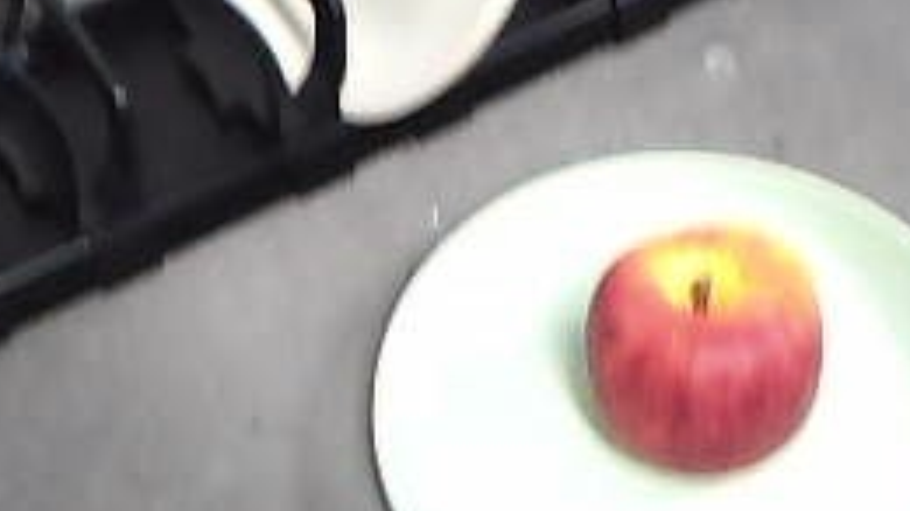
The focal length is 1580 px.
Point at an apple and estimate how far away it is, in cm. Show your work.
Pixel: (708, 309)
Opposite edges: (703, 225), (703, 470)
Span in the image = 470 - 225 = 245 px
Actual span ~ 7.5 cm
Depth = focal length * actual span / span in the image = 1580 * 7.5 / 245 = 48.4 cm
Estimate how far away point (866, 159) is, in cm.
57.1
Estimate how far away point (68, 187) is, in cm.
54.6
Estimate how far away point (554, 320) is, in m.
0.530
